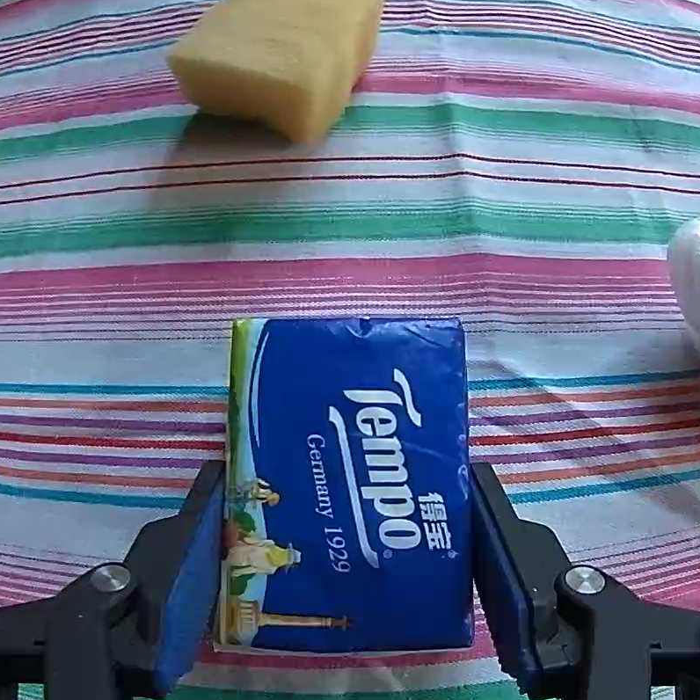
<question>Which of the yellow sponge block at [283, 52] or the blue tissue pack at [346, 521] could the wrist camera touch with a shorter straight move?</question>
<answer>The blue tissue pack.</answer>
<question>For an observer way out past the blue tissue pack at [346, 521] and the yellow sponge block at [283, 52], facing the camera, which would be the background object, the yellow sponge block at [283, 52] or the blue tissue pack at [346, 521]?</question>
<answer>The blue tissue pack.</answer>
